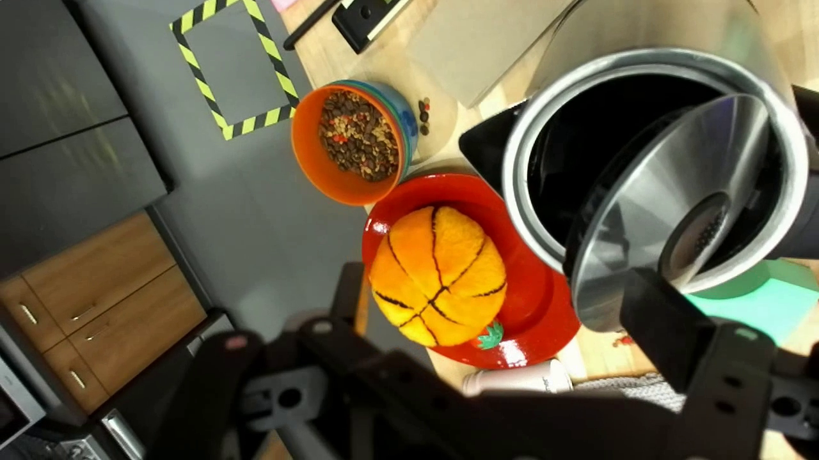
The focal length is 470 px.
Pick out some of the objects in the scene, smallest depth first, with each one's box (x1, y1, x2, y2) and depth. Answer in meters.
silver cooking pot: [461, 0, 816, 292], 0.188 m
orange plush pumpkin: [370, 206, 506, 346], 0.442 m
orange bowl: [291, 84, 406, 206], 0.493 m
red plate: [362, 174, 580, 369], 0.523 m
wooden cabinet: [0, 276, 65, 352], 1.763 m
wooden cabinet: [44, 340, 109, 413], 1.918 m
wooden cabinet: [22, 213, 175, 335], 1.969 m
wooden cabinet: [69, 266, 205, 394], 2.152 m

